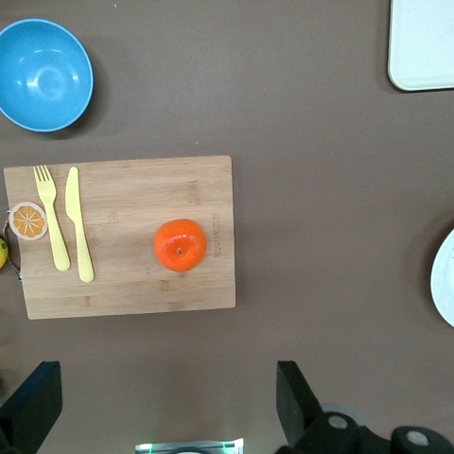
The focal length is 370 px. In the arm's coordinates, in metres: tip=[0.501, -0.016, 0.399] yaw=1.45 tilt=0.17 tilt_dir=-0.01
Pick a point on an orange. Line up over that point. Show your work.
Orange: at (181, 240)
Where the gripper would land: (180, 207)
Offset right in the picture ≈ 0.000 m
Offset up in the picture ≈ -0.035 m
Picture right, in the arm's axes = (cos(yaw), sin(yaw)) = (cos(1.45), sin(1.45)) = (0.121, 0.993)
Picture up, in the arm's axes = (-sin(yaw), cos(yaw)) = (-0.993, 0.121)
Move = offset right × picture right + offset up × picture up = 0.000 × (0.121, 0.993) + (-0.035) × (-0.993, 0.121) = (0.035, -0.004) m
Target = tip + move = (0.501, -0.016) + (0.035, -0.004) = (0.536, -0.020) m
Distance to move = √(0.035² + (-0.004)²) = 0.035 m
Already lined up (within 0.02 m)? 0.035 ≥ 0.02, so no
